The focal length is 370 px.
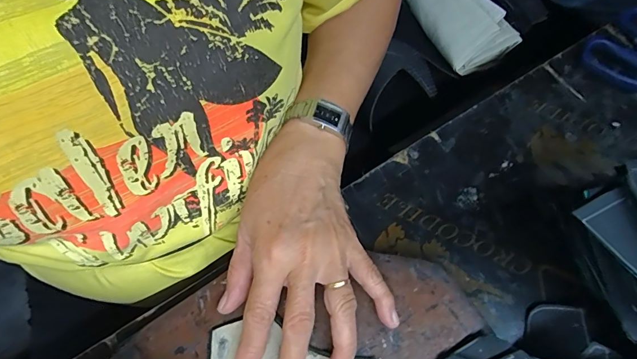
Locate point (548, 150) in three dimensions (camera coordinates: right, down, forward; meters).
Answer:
(0.202, -0.025, 0.313)

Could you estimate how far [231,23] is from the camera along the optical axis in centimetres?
20.5

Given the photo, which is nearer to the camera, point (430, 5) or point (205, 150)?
point (205, 150)

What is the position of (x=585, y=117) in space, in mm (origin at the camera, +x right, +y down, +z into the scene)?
(242, -56, 322)

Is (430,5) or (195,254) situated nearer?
(195,254)

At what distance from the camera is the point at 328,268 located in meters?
0.243

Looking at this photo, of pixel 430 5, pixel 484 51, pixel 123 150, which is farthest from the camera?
pixel 430 5

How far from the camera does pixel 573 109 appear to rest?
325mm

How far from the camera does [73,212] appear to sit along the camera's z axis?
0.217 metres

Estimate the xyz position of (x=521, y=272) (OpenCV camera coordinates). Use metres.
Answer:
(0.156, 0.072, 0.274)

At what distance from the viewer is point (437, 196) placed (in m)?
0.306

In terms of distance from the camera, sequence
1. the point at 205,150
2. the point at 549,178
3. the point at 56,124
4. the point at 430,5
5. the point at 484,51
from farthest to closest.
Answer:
1. the point at 430,5
2. the point at 484,51
3. the point at 549,178
4. the point at 205,150
5. the point at 56,124

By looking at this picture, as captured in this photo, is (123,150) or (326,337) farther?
(326,337)

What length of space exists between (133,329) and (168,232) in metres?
0.080

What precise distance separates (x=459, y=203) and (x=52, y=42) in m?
0.283

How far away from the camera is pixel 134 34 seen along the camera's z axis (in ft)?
0.618

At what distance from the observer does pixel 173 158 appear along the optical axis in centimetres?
22.7

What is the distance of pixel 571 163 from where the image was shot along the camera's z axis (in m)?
0.305

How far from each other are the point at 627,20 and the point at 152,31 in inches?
16.45

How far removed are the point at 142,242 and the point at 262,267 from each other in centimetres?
10.1

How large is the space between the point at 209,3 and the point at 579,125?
1.049 feet

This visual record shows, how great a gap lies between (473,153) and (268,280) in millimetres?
208

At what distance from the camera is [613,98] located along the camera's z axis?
32.5 cm
